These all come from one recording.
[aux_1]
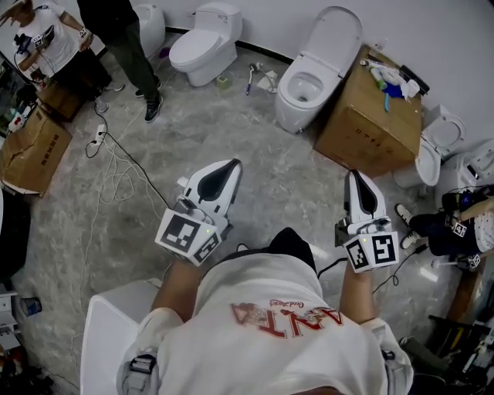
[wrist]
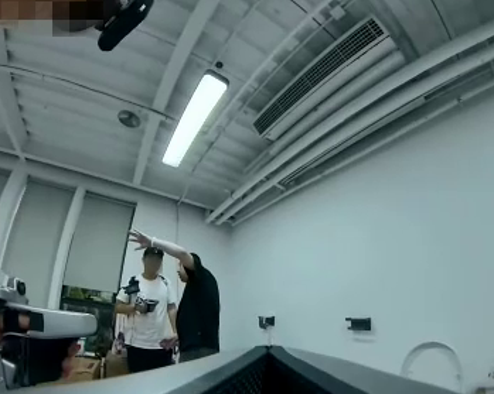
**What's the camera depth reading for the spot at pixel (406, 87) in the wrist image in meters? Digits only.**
1.20

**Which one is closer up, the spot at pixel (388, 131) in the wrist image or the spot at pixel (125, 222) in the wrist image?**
spot at pixel (388, 131) in the wrist image

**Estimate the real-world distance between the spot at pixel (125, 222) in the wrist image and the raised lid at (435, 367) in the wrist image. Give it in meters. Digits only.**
3.36

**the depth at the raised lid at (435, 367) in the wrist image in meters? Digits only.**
0.58

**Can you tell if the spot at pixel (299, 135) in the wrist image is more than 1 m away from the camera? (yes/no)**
yes

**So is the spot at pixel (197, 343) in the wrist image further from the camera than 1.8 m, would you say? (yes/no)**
no

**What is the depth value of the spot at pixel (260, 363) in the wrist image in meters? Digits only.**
0.08

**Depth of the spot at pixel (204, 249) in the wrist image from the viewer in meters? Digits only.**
2.99

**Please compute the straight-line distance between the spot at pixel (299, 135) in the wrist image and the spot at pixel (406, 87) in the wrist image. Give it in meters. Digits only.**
0.92

